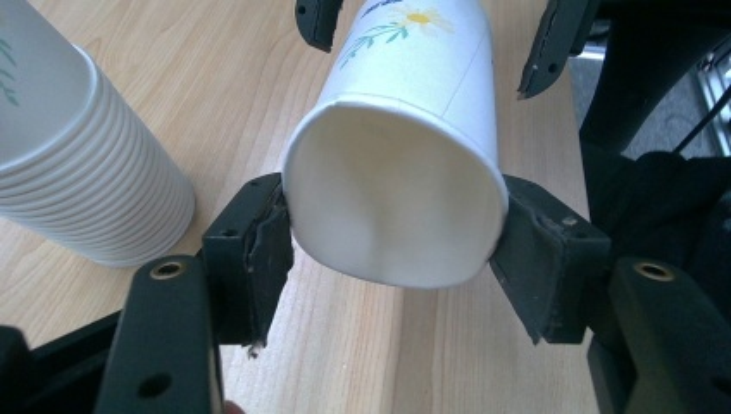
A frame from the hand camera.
Estimate how far from the lens the surface at (554, 128) is. [centimeters] 25.9 centimetres
At what distance from the camera does the surface at (543, 94) appear (centimeters)? 27.3 centimetres
The surface at (566, 100) is how far from the held cup located at (78, 173) (centimeters)? 29.4 centimetres
